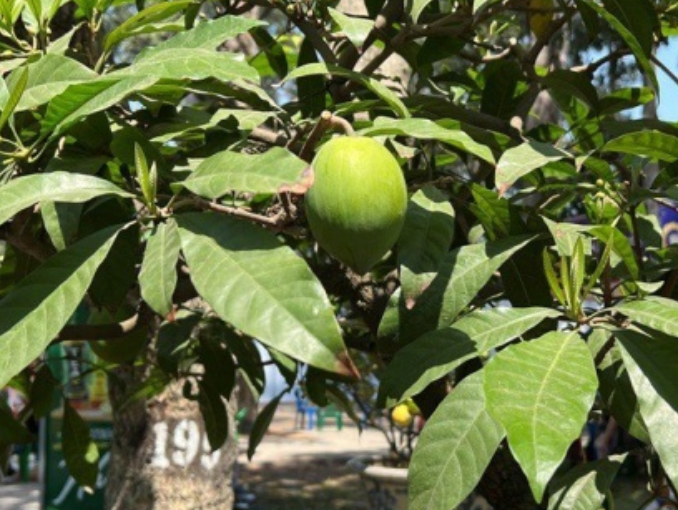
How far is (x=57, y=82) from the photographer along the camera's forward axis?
1008 mm

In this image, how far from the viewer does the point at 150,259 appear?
2.92ft

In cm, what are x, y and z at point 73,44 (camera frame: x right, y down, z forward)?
(-34, -27, 143)

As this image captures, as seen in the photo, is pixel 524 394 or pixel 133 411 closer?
pixel 524 394

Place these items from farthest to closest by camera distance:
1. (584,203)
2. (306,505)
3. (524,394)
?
(306,505) > (584,203) > (524,394)

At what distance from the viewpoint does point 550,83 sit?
1.35 meters

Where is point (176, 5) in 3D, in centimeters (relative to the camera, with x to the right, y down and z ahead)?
(-17, -26, 116)

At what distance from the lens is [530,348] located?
848 millimetres

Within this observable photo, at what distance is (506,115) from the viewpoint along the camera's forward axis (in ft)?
4.71

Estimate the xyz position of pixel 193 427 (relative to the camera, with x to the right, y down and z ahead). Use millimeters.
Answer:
(-449, 536, 3356)

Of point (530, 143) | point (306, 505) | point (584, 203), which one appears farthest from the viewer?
point (306, 505)

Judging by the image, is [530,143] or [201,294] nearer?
[201,294]

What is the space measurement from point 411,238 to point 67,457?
0.93 metres

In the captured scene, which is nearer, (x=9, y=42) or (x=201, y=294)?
(x=201, y=294)

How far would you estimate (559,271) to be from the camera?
1101mm

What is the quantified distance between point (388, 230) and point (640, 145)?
0.30m

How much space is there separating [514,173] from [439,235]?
0.10 metres

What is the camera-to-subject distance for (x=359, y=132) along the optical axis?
0.95 meters

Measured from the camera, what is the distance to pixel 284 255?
819mm

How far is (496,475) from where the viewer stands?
4.81 ft

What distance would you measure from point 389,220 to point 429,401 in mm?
630

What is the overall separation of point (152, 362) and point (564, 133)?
743 mm

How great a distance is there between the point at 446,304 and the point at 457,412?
0.48ft
